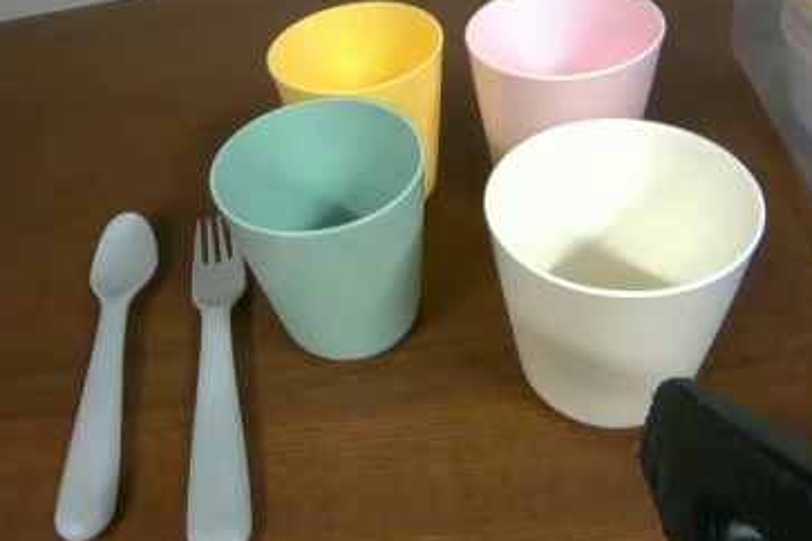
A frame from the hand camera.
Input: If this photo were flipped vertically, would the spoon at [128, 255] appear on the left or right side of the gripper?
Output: Left.
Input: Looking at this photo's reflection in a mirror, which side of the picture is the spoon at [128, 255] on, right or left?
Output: Right.
